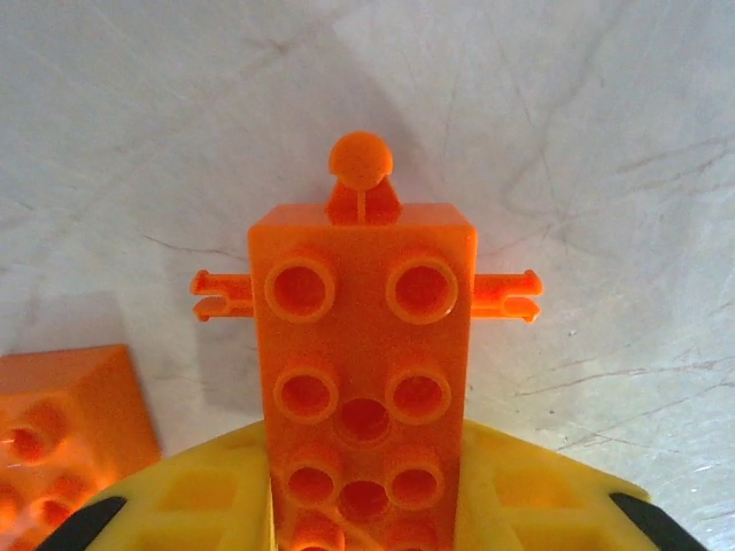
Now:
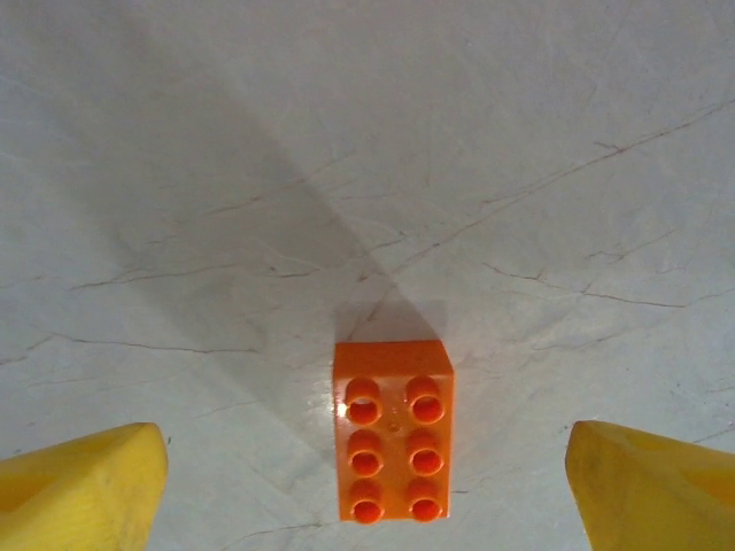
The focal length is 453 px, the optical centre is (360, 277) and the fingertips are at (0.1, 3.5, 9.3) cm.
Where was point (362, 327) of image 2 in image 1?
[25, 334]
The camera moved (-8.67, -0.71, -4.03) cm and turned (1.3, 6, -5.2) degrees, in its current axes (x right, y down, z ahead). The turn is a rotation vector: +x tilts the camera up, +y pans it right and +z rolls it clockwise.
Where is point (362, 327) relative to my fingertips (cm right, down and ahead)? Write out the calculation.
In image 1: (25, 334)
Lens distortion: small
With the camera's turn undone = (25, 334) rotated by (-1.3, -6, 5.2) degrees = (-61, 314)
Parallax in x = -61 - 362 = -423 px
Pixels from centre = -61 - 360 = -421 px
Depth = (focal length * move right - pixels from centre * move ahead) / parallax = (453 * (-8.67) - (-421) * (-4.03)) / (-423) = (-3927.51 - 1696.63) / (-423) = -5624.14 / (-423) = 13.3 cm
Right of the camera = (x - centre x) * depth / focal length = (362 - 360) * 13.3 / 453 = 0.1 cm
Down from the camera = (y - centre y) * depth / focal length = (327 - 277) * 13.3 / 453 = 1.5 cm
From the fingertips = (right, down, depth) - fingertips = (0.1, 1.5, 13.3) - (0.1, 3.5, 9.3) = (0.0, -2.0, 4.0) cm
Is that point where the fingertips would close? no
